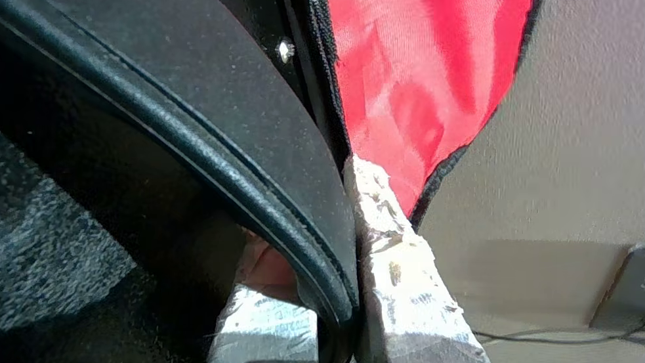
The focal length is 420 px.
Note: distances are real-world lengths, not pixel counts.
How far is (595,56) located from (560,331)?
1.454ft

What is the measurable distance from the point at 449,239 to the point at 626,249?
179 millimetres

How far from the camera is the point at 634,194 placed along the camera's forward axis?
38.3cm

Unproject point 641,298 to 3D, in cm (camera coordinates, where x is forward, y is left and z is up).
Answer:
(48.0, -34.5, -12.7)

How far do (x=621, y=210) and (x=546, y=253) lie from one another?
0.107m

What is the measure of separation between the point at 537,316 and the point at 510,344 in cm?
10.9

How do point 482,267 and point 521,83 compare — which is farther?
point 482,267

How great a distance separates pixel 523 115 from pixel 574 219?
141 mm

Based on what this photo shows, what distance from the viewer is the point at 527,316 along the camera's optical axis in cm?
61.0

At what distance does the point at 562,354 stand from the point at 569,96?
0.472 meters

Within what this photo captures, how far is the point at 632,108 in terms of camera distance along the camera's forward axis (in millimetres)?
326

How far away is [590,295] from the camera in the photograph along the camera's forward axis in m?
0.519

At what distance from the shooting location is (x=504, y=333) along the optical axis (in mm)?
680

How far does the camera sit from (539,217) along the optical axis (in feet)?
1.484

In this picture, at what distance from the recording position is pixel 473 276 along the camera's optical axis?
596mm

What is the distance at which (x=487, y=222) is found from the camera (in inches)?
19.48

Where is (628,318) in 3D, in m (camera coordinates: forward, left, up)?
(0.515, -0.357, -0.160)

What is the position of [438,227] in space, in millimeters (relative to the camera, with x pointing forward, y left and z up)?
(540, -144, -58)

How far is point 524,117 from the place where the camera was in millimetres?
368
